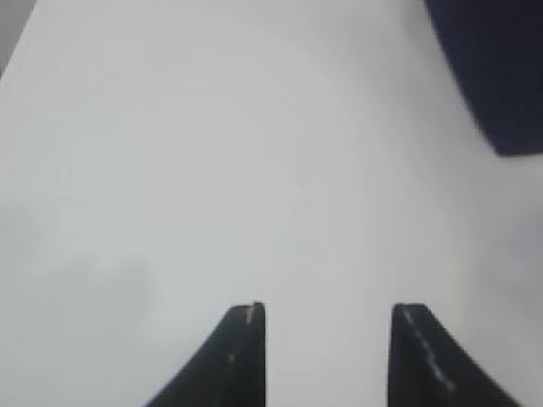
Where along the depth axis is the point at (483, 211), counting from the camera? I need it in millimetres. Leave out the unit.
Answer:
424
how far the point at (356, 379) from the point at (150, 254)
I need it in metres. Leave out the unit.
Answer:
0.142
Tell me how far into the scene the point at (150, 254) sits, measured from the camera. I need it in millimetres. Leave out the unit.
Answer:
401
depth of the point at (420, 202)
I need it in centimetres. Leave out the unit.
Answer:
42.7
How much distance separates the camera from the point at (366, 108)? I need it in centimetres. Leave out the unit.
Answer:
47.8
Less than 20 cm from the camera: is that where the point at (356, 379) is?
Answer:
No
